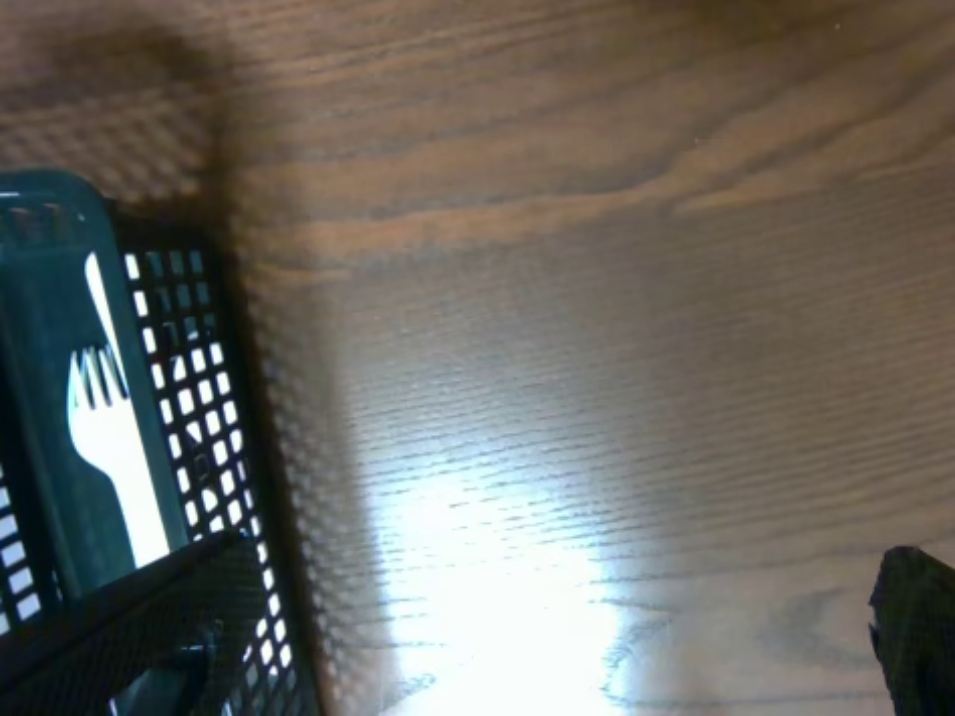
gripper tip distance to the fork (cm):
26.6
